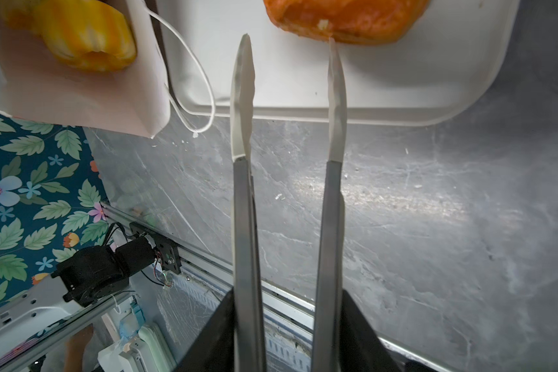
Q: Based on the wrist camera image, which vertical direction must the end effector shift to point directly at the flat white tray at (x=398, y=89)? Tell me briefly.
Up in the wrist-cam view.
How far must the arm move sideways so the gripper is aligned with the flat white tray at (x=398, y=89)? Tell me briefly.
About 7.9 centimeters to the right, I think.
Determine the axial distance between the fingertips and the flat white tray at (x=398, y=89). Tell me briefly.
About 9.7 centimeters, forward only.
